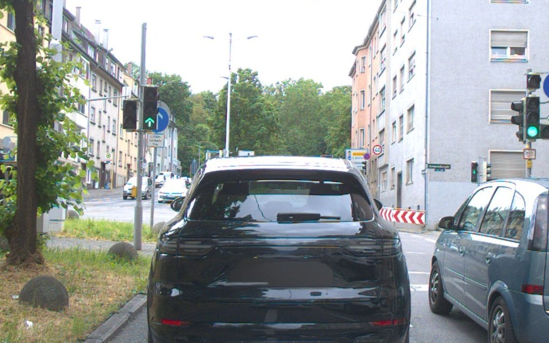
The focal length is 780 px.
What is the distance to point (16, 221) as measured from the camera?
9.93 metres

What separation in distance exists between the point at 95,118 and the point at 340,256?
239 ft

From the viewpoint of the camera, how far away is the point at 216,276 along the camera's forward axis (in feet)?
17.1

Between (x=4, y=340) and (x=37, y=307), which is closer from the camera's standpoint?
(x=4, y=340)

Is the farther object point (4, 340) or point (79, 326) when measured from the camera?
point (79, 326)

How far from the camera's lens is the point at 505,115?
3617 cm

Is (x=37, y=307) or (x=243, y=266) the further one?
(x=37, y=307)

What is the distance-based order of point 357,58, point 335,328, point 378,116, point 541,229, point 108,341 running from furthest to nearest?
point 357,58, point 378,116, point 108,341, point 541,229, point 335,328

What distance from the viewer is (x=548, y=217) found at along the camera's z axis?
21.0 feet

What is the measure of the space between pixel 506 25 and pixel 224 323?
111 feet

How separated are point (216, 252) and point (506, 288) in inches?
106

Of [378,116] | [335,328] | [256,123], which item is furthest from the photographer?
[256,123]

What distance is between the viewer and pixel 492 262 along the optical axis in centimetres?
710

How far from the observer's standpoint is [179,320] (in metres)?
5.23

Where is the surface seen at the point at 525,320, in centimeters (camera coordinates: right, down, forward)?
(199, 112, 617)

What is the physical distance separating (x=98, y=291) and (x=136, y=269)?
1731mm

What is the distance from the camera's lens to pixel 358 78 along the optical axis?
65.5 m

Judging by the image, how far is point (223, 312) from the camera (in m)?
5.15

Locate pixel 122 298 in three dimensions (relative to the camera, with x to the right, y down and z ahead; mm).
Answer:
(-1751, 1392, 9008)

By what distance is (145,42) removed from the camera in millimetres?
15610

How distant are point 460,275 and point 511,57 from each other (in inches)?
1190

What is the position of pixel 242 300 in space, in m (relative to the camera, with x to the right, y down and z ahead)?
(-0.22, 0.82, 5.24)

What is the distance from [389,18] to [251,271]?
4756 cm
